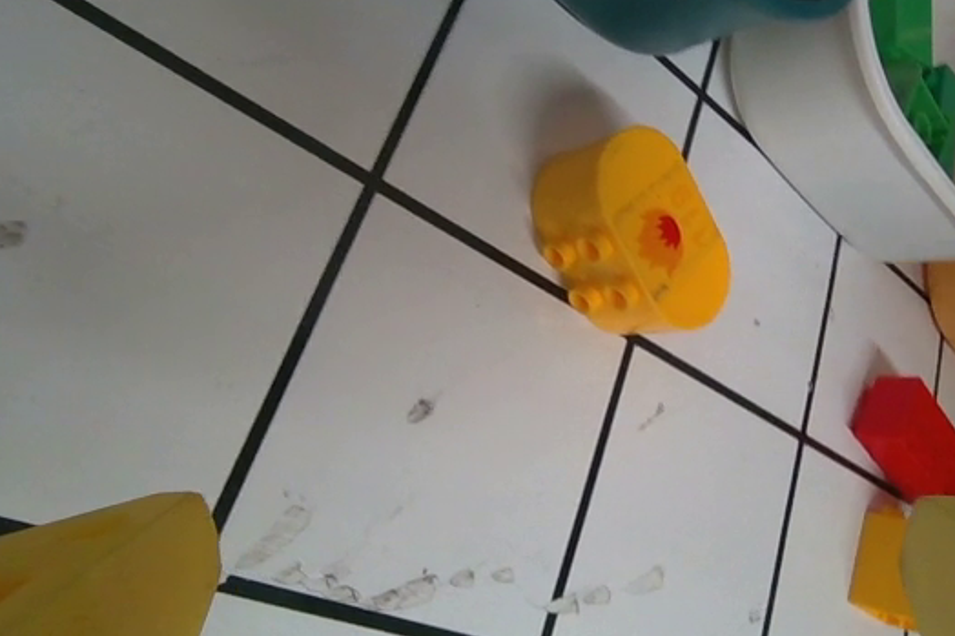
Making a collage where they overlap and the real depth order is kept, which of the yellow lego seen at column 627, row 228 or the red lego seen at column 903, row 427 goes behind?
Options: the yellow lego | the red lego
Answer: the red lego
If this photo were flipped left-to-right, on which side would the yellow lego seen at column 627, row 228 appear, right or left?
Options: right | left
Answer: left
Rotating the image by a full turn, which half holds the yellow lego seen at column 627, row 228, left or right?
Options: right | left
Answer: right
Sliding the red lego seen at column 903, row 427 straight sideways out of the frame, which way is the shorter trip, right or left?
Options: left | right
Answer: right
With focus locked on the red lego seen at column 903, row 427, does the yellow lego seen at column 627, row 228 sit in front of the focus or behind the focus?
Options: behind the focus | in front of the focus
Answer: in front of the focus
